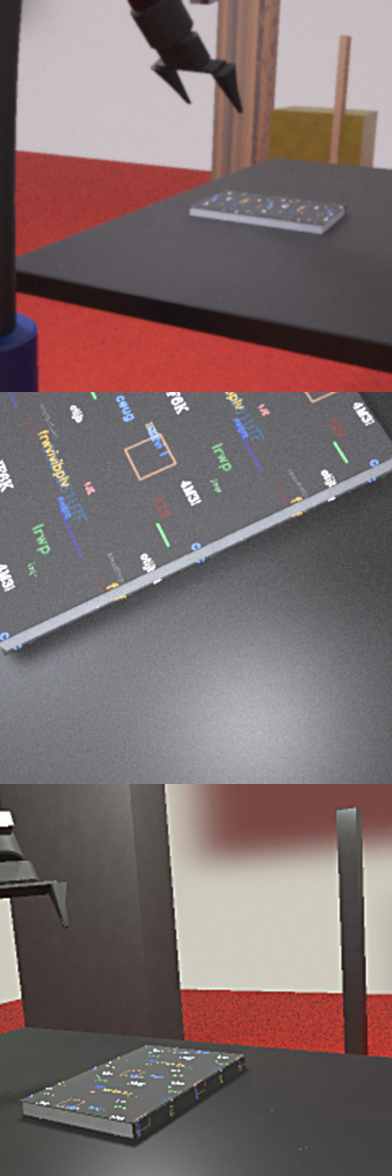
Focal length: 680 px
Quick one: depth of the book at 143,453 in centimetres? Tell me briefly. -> Depth: 36.8 cm.
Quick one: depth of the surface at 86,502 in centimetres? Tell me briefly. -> Depth: 36.1 cm.
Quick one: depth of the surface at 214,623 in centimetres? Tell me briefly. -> Depth: 34.4 cm.
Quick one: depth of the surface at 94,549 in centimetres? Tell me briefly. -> Depth: 35.0 cm.
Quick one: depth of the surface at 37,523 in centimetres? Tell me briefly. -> Depth: 36.1 cm.
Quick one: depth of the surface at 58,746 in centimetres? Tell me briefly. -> Depth: 33.2 cm.
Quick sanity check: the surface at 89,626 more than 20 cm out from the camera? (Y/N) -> Y
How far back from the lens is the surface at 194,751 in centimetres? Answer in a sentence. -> It's about 32.2 cm away.
